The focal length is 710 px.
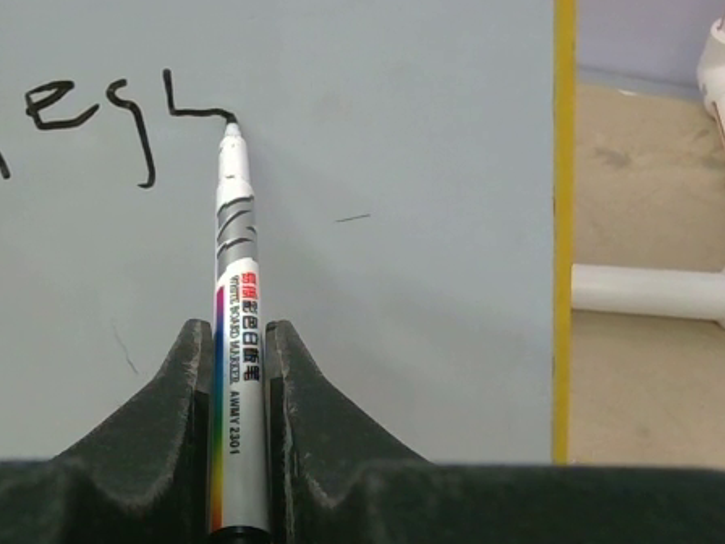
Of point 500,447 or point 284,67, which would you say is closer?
point 284,67

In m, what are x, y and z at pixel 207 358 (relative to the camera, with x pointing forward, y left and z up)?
(0.126, 0.028, -0.016)

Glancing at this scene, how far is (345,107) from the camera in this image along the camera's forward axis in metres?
0.202

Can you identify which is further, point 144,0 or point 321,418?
point 144,0

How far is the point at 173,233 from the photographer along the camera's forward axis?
0.689 feet

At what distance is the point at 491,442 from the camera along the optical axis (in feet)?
0.875

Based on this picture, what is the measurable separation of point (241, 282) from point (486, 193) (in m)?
0.100

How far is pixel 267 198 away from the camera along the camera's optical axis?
0.689ft

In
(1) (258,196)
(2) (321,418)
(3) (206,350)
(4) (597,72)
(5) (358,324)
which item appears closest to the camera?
(2) (321,418)

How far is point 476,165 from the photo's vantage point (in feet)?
0.714

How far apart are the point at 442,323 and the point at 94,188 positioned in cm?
12.0

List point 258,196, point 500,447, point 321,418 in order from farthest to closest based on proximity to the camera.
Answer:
point 500,447 → point 258,196 → point 321,418

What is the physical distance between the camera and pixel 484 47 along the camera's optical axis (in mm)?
202

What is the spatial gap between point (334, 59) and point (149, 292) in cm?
9.1

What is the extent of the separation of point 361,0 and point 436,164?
0.172 ft

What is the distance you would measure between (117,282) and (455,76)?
0.119 metres

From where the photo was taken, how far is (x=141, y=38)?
7.22 inches

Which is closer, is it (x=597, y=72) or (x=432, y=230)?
(x=432, y=230)

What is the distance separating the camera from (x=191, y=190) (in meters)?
0.205

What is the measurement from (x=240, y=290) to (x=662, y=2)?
476 mm

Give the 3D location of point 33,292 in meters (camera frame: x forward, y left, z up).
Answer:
(0.211, 0.105, -0.007)

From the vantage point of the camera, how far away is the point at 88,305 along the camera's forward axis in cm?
21.6

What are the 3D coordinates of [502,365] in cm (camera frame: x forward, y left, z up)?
(25.2, -4.7, -3.2)
